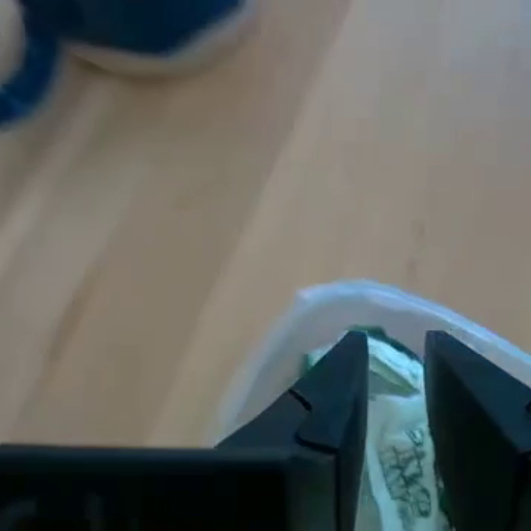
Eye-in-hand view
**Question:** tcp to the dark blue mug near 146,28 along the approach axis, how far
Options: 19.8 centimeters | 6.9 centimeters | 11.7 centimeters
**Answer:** 11.7 centimeters

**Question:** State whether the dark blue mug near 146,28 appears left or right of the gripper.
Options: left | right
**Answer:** left

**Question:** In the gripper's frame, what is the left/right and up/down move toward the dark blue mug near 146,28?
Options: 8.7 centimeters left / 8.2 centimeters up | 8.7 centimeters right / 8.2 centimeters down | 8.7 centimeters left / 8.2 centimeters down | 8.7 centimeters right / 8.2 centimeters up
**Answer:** 8.7 centimeters left / 8.2 centimeters up

